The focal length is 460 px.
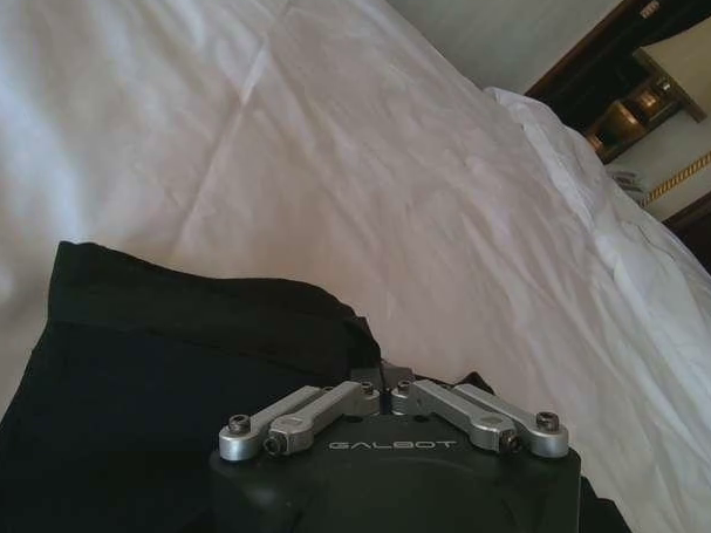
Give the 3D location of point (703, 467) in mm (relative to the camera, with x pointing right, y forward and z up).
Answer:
(493, 649, -286)

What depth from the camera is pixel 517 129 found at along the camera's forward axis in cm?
135.0

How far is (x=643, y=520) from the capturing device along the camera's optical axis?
1.628 ft

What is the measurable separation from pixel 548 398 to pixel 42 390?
1.599 feet

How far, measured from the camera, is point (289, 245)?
0.35 meters

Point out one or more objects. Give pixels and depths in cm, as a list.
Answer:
- black fabric (152, 370): 21.2 cm

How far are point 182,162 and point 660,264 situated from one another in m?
1.05

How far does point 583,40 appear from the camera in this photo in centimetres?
307.3

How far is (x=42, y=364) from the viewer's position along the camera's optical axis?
0.637ft

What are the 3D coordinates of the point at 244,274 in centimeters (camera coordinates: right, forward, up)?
(-7.4, 30.8, -0.6)

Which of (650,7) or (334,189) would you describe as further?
(650,7)

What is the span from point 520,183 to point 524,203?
0.10m

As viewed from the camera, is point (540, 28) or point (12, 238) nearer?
point (12, 238)

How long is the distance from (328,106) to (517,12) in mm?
3080

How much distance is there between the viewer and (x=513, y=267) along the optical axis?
2.091 feet

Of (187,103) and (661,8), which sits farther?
(661,8)

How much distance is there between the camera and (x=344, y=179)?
0.48m

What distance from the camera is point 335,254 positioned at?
15.38 inches
